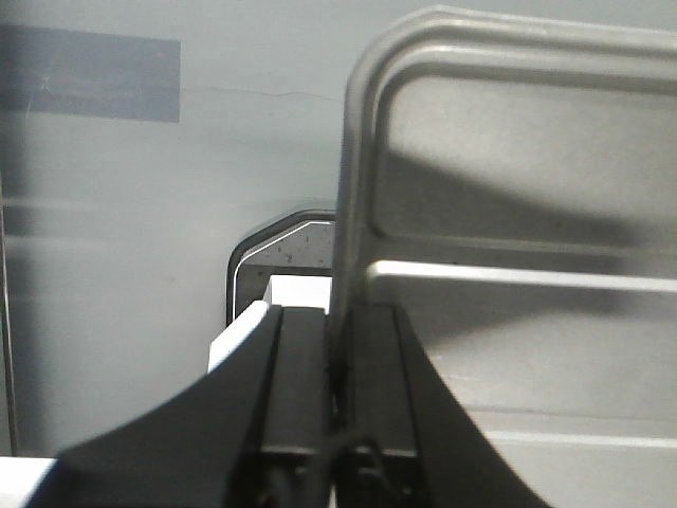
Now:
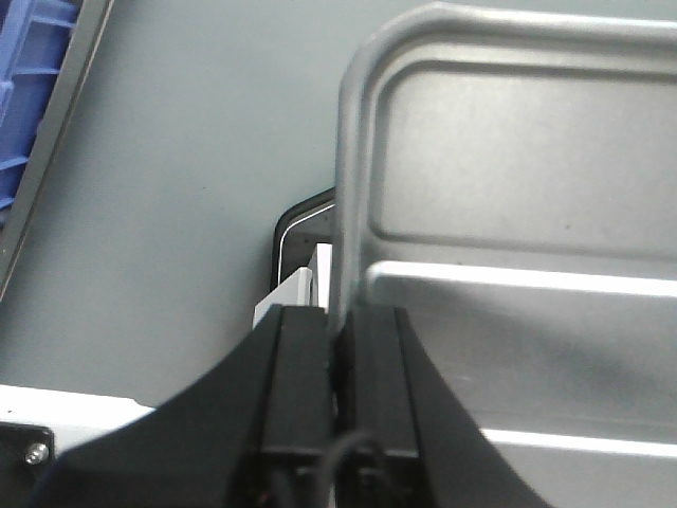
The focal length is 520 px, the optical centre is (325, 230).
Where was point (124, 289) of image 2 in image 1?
[61, 343]
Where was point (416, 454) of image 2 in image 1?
on the gripper
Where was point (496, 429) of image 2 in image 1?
hidden
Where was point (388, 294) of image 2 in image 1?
moved
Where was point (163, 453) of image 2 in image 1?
on the gripper
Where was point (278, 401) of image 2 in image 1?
on the gripper
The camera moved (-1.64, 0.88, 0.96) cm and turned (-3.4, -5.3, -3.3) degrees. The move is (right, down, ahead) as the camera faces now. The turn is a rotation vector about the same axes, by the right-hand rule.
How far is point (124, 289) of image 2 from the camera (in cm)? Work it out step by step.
Match in image 1: (61, 343)
Lens distortion: small
Without the rotation = (61, 343) rotated by (3.4, 5.3, 3.3) degrees = (116, 294)
Shift in x = 116 - 124 = -8 px, too small to triangulate
Estimated depth: about 100.1 cm
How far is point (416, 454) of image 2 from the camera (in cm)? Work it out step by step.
Match in image 1: it moves with the camera, so can't triangulate
Estimated depth: about 7.3 cm
